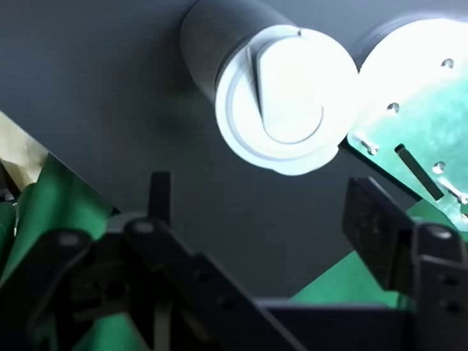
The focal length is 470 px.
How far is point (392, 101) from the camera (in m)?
0.522
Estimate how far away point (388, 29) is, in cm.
50.6
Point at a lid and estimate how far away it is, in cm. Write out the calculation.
Pixel: (241, 120)
Endpoints: (264, 167), (309, 29)
Size in pixels = sqrt((309 - 264)**2 + (167 - 29)**2) = 145 px
Real size ~ 8.6 cm
Distance from the camera = focal length * real size / size in pixels = 470 * 8.6 / 145 = 27.9 cm
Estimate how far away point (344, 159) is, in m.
0.567
